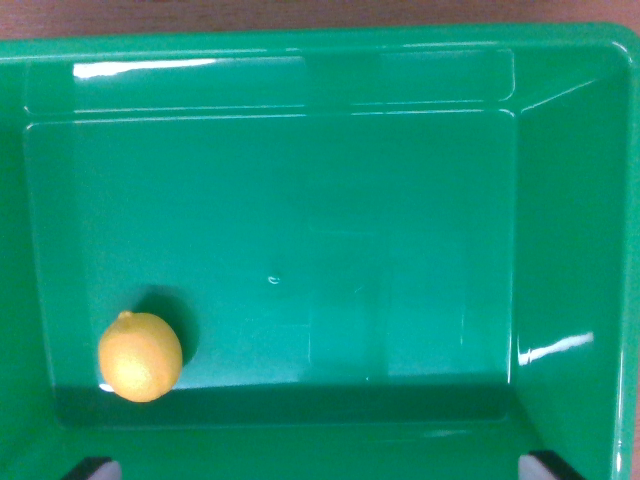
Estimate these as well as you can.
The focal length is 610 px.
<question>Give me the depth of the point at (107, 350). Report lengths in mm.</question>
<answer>Approximately 407mm.</answer>
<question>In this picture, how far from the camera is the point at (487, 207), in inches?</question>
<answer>17.1in, roughly.</answer>
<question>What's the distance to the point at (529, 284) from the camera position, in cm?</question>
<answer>It's roughly 41.9cm from the lens.</answer>
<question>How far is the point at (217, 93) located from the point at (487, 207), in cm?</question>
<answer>My estimate is 20.1cm.</answer>
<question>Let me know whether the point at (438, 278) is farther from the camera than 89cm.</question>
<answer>No</answer>
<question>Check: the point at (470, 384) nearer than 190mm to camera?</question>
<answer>No</answer>
